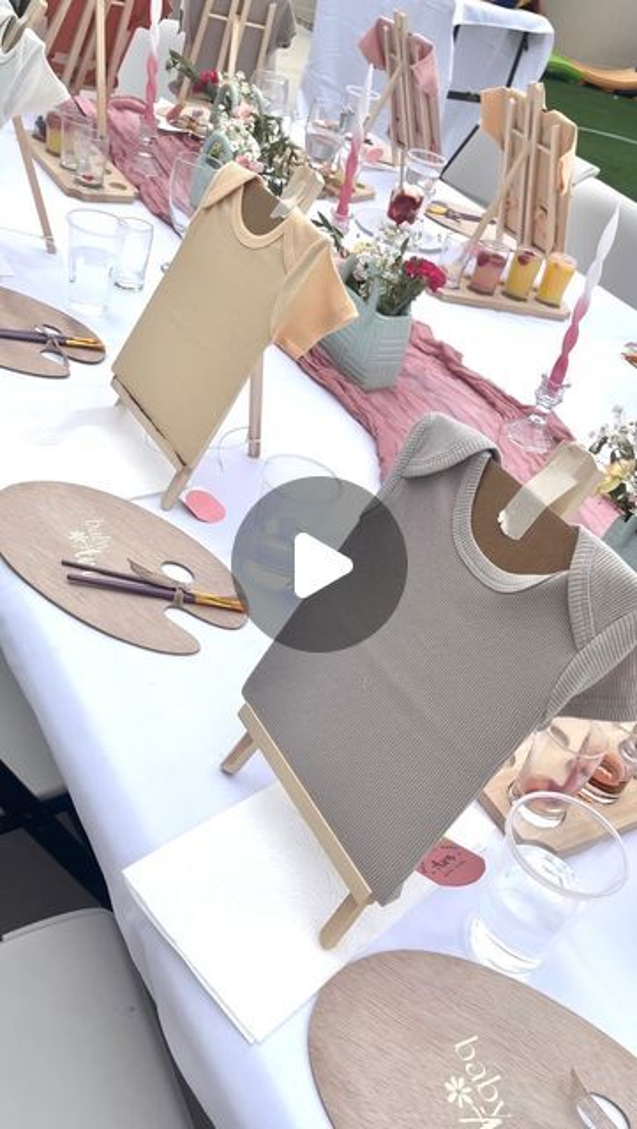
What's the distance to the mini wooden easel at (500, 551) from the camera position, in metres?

Maybe 1.010 metres.

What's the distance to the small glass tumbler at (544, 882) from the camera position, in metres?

Maybe 0.989 metres.

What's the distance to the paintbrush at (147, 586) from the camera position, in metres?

Maybe 1.192 metres.

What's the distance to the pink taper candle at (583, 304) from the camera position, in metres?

Maybe 1.597 metres.

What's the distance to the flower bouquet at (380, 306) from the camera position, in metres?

Maybe 1.566 metres.

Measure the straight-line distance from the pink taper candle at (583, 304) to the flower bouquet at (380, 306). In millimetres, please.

That's roughly 219 millimetres.

